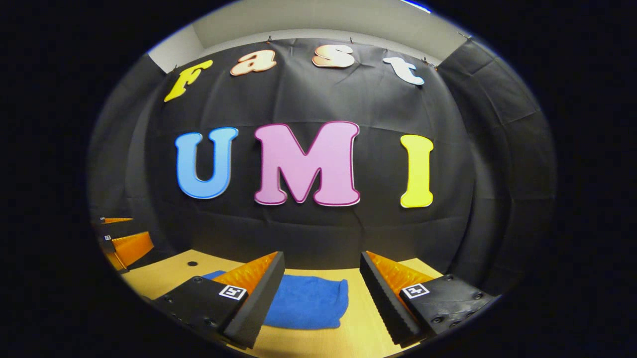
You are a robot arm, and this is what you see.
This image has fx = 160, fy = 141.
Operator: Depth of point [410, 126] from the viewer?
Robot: Somewhere near 20.4 inches.
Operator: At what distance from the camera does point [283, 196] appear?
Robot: Maybe 20.2 inches.
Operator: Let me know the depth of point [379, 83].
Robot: 20.3 inches, roughly.
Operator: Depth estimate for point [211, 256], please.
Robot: I'd say 22.2 inches.
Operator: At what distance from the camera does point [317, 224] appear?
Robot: It's roughly 20.7 inches from the lens.
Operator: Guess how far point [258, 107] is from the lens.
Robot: I'd estimate 19.6 inches.
